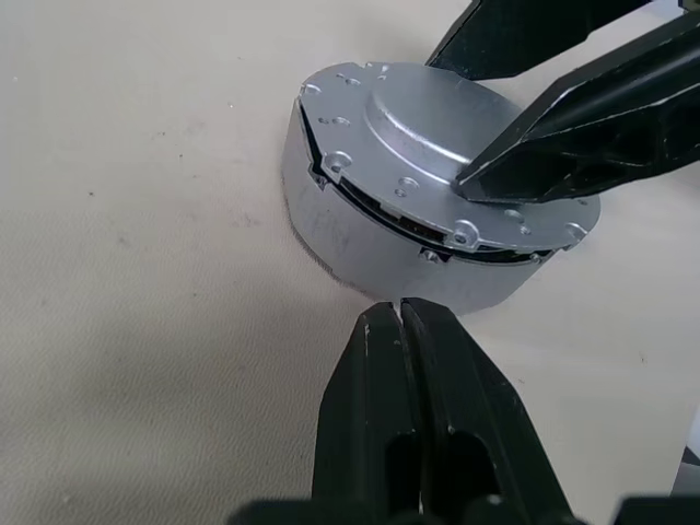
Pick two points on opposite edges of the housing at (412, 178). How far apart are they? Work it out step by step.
True size ≈ 9.6 cm
Edge pixels: (317, 72), (514, 291)
Size in pixels = √((514 − 317)² + (291 − 72)²) = 295 px
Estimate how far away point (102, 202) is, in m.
0.125
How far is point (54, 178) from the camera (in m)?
0.124
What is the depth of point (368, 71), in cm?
15.1
